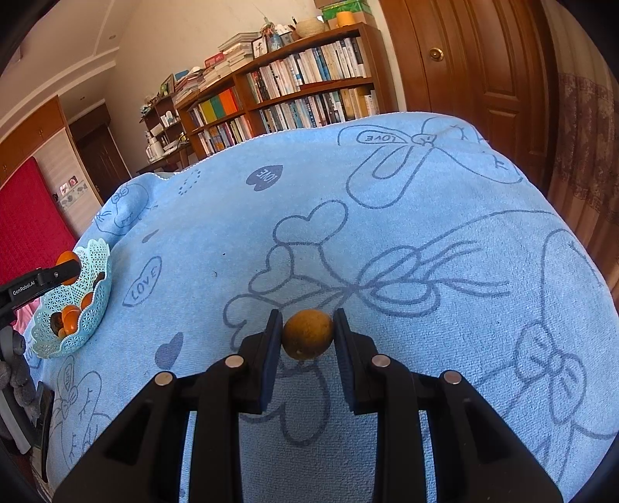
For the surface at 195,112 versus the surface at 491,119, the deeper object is the surface at 195,112.
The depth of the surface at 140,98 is 209 centimetres.
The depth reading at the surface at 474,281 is 14 centimetres.
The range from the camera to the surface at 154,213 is 41 centimetres.
